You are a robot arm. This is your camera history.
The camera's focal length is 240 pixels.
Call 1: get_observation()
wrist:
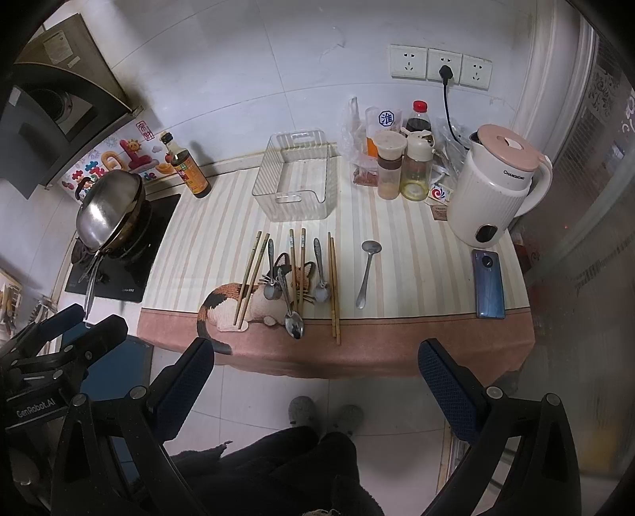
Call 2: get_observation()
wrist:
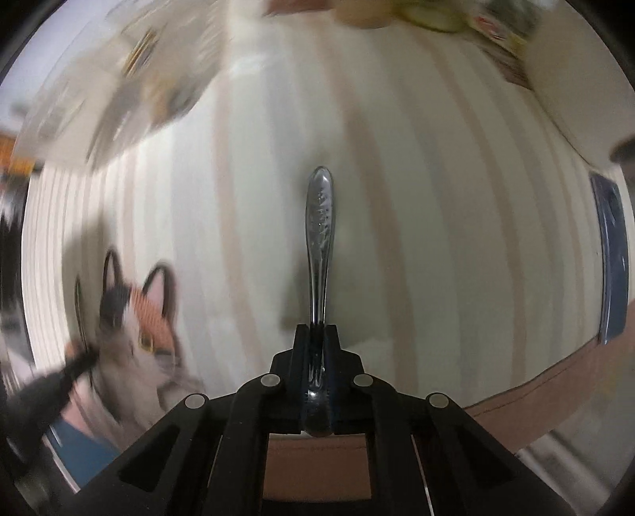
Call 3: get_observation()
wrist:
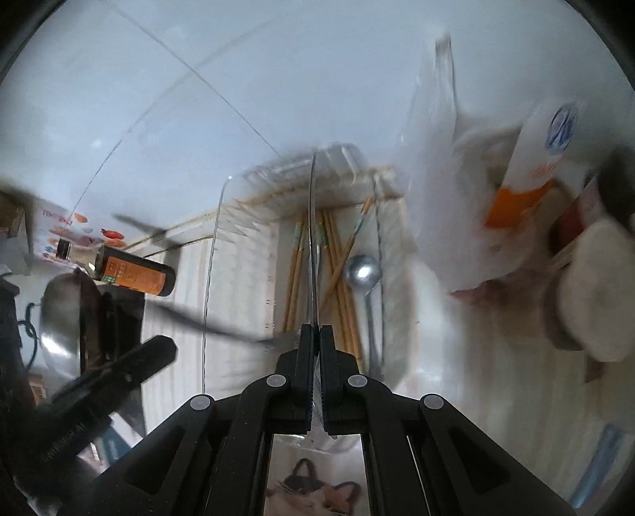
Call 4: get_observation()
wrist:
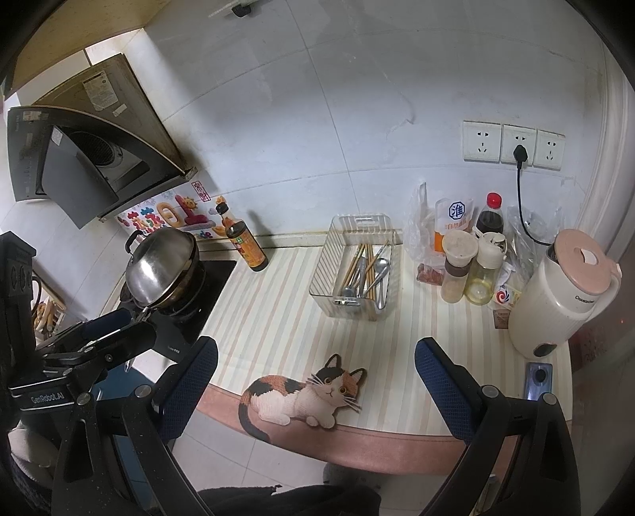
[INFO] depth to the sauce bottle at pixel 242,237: 655 millimeters
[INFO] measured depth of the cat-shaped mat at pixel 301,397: 462 millimeters
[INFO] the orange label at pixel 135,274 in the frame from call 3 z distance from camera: 330 millimeters
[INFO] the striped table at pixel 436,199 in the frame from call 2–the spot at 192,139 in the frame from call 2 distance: 150 millimeters
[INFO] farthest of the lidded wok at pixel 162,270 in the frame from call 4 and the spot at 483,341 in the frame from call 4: The lidded wok at pixel 162,270 in the frame from call 4
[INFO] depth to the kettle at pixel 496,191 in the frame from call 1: 324 millimeters
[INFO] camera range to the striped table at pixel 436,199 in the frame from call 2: 111 millimeters
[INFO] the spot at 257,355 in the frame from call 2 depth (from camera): 125 millimeters
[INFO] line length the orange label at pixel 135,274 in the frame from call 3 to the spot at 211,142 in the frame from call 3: 276 millimeters
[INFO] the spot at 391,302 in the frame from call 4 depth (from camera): 544 millimeters
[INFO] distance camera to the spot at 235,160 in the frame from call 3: 227 millimeters
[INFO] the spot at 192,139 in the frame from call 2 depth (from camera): 130 millimeters
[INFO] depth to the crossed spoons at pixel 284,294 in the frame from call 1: 504 millimeters
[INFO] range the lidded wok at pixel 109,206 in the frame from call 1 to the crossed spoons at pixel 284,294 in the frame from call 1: 566 millimeters
